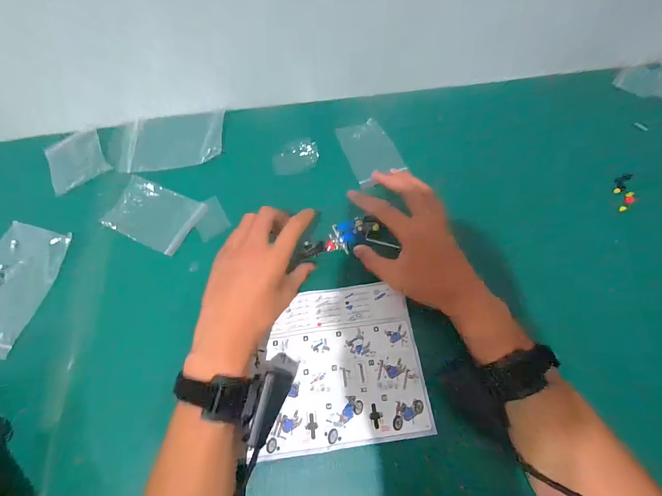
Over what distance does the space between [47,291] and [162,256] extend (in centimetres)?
15.2

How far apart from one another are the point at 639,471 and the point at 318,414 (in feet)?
0.945

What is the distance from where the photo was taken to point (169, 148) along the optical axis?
0.480 metres

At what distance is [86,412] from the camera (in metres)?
0.339

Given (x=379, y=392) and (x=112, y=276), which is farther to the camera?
(x=112, y=276)

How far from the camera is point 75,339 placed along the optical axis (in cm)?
36.4

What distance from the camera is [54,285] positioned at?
1.281 feet

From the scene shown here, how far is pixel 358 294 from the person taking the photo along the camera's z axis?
1.205 feet

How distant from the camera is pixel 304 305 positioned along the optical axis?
0.360 metres

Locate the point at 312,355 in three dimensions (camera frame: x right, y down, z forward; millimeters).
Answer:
(-21, 125, 334)

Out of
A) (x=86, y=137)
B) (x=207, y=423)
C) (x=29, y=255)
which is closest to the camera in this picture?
(x=207, y=423)

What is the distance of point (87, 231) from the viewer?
420 millimetres

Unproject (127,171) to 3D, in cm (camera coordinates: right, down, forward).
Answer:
(-32.6, -12.4, 46.4)

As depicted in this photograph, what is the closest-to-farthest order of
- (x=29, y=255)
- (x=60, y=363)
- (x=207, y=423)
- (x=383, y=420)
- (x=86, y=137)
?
(x=207, y=423) → (x=383, y=420) → (x=60, y=363) → (x=29, y=255) → (x=86, y=137)

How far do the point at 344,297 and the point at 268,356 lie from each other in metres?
0.115

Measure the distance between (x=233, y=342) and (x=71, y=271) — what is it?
0.297m

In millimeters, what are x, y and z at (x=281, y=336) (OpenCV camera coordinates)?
(-60, 107, 349)

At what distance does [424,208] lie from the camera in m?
0.335

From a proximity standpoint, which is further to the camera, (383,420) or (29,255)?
(29,255)

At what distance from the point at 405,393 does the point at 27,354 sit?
45.4 cm

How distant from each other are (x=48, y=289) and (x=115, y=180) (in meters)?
0.179

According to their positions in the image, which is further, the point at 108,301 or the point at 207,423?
the point at 108,301

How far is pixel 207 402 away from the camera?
0.819 ft
